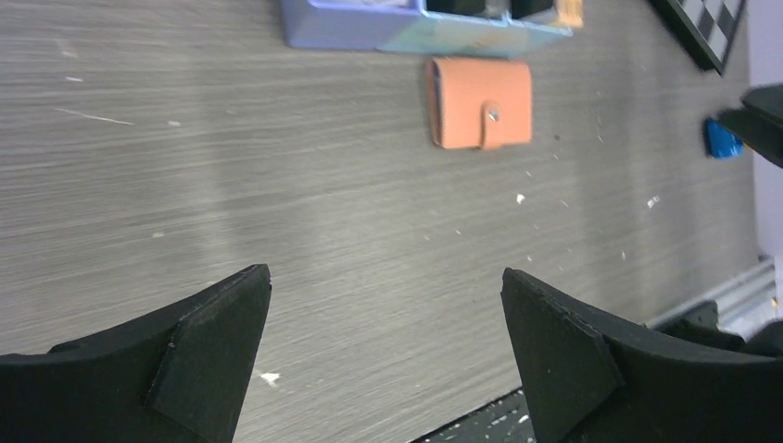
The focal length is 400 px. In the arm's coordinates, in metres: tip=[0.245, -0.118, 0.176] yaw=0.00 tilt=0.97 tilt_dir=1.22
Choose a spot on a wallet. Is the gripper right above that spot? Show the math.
Wallet: at (479, 89)
Going straight down, the gripper lands at: (285, 250)
Offset right in the picture ≈ 0.162 m
Offset up in the picture ≈ 0.137 m
Picture right, in the arm's axes = (cos(yaw), sin(yaw)) = (cos(0.00), sin(0.00)) = (1.000, 0.000)
Picture up, in the arm's axes = (-sin(yaw), cos(yaw)) = (0.000, 1.000)
Move = offset right × picture right + offset up × picture up = 0.162 × (1.000, 0.000) + 0.137 × (0.000, 1.000) = (0.162, 0.137) m
New position = tip + move = (0.245, -0.118) + (0.162, 0.137) = (0.407, 0.019) m
Length of the move = √(0.162² + 0.137²) = 0.212 m
Lined up (within 0.02 m)? 0.212 ≥ 0.02, so no
